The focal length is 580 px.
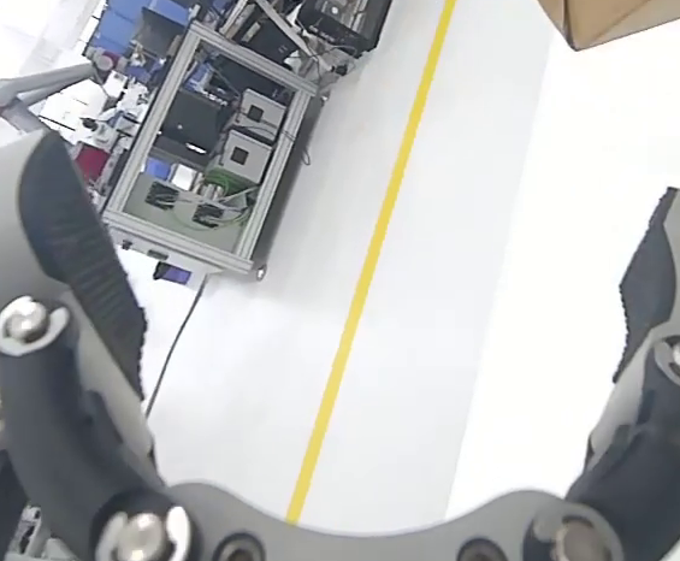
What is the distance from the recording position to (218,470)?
9.464ft

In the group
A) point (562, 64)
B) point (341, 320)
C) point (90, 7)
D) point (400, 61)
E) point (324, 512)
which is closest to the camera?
point (562, 64)

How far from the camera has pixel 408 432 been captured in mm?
1777

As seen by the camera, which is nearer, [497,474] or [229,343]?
[497,474]

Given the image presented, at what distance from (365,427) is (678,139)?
5.303ft

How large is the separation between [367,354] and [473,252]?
567 millimetres

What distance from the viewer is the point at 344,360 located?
86.64 inches

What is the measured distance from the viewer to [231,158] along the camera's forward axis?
3137 millimetres

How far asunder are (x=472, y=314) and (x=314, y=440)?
0.85m

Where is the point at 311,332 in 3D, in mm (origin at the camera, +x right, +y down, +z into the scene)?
(-119, 213, 2503)

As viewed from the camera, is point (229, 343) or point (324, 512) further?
point (229, 343)

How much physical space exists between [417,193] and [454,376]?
2.441 feet

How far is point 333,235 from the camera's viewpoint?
2.63 meters

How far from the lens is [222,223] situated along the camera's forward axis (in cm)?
317.6

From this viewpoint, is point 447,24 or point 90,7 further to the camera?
point 90,7

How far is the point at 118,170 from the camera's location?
9.767ft

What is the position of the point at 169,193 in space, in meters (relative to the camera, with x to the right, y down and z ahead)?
(-0.926, -0.467, 3.110)

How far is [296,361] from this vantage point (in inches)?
99.76

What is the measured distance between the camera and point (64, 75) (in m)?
3.09

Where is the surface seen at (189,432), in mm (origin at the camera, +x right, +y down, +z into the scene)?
(-827, 825, 3400)

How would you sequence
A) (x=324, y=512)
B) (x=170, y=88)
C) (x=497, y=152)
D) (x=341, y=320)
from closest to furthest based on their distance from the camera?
1. (x=497, y=152)
2. (x=324, y=512)
3. (x=341, y=320)
4. (x=170, y=88)

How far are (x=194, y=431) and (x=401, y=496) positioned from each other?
6.220 feet

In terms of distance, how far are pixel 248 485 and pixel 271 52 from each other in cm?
232.6
